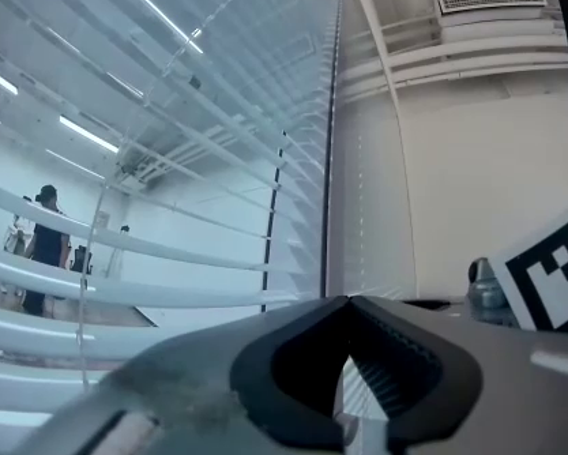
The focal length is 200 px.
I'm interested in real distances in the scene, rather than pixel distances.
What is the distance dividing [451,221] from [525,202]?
63.8 cm

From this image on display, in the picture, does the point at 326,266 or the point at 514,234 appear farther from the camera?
the point at 514,234

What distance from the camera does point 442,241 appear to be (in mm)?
1206

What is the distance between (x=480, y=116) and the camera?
3.656ft

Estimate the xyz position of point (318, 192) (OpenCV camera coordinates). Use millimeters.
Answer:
(32, -33, 193)

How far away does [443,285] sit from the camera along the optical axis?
1160 millimetres

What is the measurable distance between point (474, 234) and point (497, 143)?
0.859 meters

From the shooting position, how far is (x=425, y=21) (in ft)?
3.337

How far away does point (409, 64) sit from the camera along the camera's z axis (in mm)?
1168

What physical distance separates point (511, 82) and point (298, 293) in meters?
2.778

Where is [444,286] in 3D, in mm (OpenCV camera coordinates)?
(1078, 470, 1154)

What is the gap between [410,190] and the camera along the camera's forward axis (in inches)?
55.05

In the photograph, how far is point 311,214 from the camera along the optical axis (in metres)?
0.191

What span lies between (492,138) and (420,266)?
129.8 centimetres

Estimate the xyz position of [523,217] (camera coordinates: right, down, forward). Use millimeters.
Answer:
(1695, 19, 858)

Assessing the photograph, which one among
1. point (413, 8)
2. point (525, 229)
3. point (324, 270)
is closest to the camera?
point (324, 270)

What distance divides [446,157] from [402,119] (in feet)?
1.964

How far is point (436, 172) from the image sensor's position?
1.298 meters

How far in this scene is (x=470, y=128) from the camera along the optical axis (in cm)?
116.2

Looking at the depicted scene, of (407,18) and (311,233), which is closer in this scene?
(311,233)

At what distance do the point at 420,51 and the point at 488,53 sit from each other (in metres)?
0.666

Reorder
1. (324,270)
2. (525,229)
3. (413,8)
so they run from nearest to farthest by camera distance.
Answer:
(324,270), (525,229), (413,8)

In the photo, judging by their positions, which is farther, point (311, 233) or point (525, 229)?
point (525, 229)
